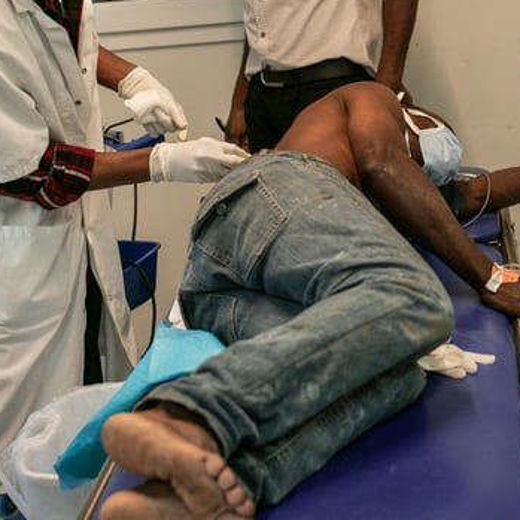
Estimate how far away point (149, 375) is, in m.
1.632
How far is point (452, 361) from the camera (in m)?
1.773
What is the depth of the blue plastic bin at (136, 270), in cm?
251.6
